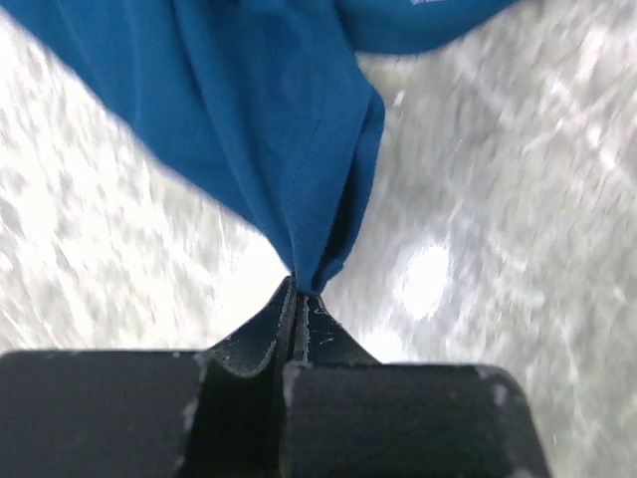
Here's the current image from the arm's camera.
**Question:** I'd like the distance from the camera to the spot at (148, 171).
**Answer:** 22.4 centimeters

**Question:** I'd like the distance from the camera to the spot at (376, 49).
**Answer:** 19.9 centimeters

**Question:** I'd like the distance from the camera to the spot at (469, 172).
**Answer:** 20.8 centimeters

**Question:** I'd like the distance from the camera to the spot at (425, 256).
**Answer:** 21.8 centimeters

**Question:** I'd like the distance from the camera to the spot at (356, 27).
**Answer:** 19.4 centimeters

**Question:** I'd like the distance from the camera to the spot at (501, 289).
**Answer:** 21.7 centimeters

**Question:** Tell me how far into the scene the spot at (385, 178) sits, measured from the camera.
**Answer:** 21.2 centimeters

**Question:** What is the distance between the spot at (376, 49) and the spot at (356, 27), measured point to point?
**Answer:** 1.5 centimeters

